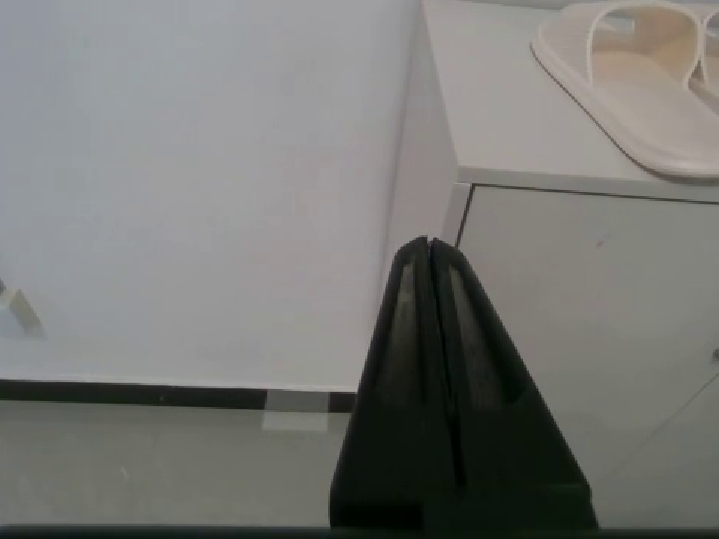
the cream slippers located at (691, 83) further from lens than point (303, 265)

No.

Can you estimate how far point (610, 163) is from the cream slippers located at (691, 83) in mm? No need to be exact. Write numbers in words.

One hundred thirty millimetres.

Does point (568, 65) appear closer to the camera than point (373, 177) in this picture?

Yes.

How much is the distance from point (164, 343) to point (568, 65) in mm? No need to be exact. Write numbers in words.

Seven hundred fifty-seven millimetres.

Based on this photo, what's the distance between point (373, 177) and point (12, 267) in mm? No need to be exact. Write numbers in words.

Five hundred forty-one millimetres.

